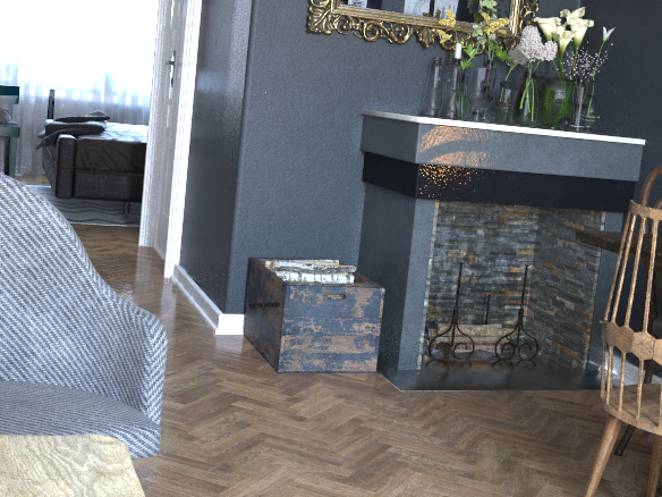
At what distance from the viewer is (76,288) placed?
1970 mm

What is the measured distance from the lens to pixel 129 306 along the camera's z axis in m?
1.94

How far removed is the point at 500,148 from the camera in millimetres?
3773

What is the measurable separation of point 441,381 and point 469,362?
35cm

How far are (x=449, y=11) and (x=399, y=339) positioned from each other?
53.8 inches

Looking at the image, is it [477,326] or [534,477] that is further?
[477,326]

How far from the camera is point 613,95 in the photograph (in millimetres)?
4175

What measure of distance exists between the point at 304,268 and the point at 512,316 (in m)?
1.14

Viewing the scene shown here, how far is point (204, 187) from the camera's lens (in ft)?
15.4

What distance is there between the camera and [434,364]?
398cm

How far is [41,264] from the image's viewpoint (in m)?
1.98

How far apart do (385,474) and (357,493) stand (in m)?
0.16

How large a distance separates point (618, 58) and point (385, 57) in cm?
98

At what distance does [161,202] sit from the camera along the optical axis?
5.97 metres

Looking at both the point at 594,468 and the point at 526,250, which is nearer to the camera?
the point at 594,468

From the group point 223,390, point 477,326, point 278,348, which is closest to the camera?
point 223,390

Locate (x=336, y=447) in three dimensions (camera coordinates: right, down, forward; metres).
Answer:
(0.02, 0.58, 2.96)

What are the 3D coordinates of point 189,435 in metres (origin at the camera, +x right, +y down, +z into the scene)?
(-0.41, 0.54, 2.96)

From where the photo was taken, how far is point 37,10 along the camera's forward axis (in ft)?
29.9

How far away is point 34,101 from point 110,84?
27.0 inches

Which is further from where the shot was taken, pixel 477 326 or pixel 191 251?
pixel 191 251

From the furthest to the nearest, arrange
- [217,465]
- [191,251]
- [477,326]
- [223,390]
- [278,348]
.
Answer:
[191,251] > [477,326] > [278,348] > [223,390] > [217,465]

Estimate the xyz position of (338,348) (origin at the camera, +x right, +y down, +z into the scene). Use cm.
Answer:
(3, 37, 372)
